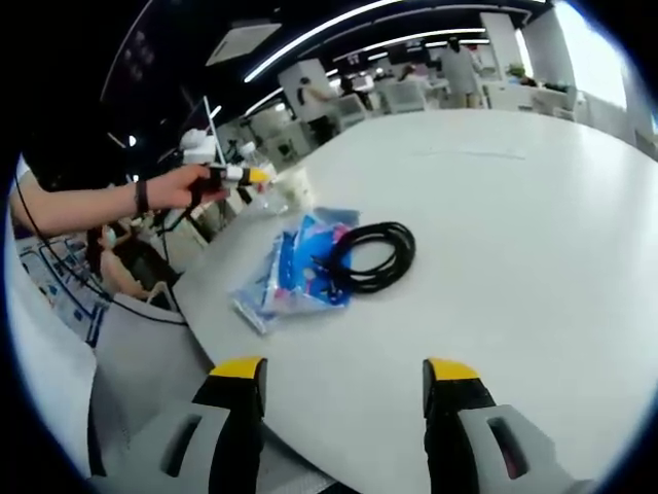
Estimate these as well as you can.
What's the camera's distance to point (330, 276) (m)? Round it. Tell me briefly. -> Somewhere near 0.25 m.
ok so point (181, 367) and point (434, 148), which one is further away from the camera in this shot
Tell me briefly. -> It's point (434, 148).
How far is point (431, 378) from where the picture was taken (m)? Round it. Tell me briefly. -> The depth is 0.08 m.
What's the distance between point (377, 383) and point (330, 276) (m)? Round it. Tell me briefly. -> That's roughly 0.13 m.
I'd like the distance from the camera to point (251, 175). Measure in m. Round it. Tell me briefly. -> The camera is 0.39 m from point (251, 175).
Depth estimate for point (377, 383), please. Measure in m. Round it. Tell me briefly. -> It's about 0.16 m away.
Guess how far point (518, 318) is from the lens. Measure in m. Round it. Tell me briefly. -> 0.14 m.
